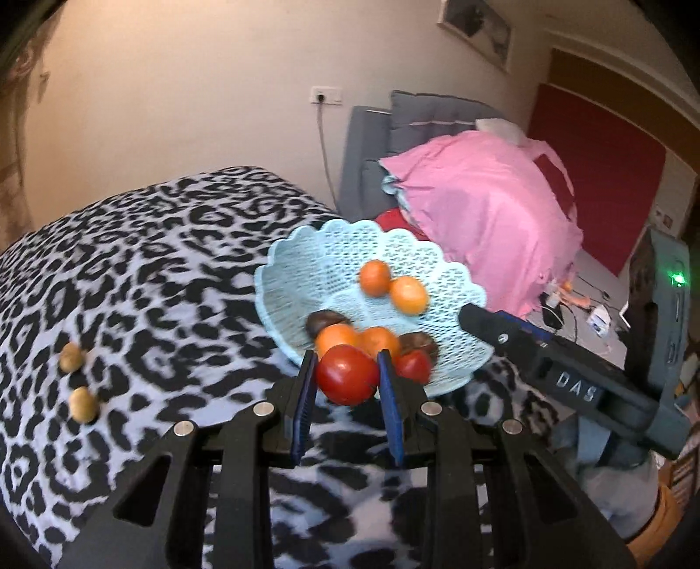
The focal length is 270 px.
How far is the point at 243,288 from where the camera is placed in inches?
10.67

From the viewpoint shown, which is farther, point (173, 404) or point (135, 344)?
point (135, 344)

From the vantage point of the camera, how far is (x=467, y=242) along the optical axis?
38.06 inches

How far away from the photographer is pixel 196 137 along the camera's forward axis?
896 millimetres

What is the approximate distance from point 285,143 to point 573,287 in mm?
1677

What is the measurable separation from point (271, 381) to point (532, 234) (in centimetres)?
95.5

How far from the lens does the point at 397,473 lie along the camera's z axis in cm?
15.3

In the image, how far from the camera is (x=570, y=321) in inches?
32.82

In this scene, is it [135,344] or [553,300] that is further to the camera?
[553,300]

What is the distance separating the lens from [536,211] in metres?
0.81

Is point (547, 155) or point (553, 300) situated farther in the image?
point (547, 155)

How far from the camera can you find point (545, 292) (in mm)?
911

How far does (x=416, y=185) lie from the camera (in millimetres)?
1175

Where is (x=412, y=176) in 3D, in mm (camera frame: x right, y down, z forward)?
(319, -552, 1212)

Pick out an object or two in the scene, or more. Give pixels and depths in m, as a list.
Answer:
- round red tomato [347, 374]: 0.108 m
- pale blue lattice plastic basket [306, 258]: 0.280 m

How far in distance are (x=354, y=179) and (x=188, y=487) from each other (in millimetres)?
1491

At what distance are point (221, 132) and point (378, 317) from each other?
1.15 metres

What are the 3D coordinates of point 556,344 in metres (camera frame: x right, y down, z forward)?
(0.097, 0.026, 0.095)
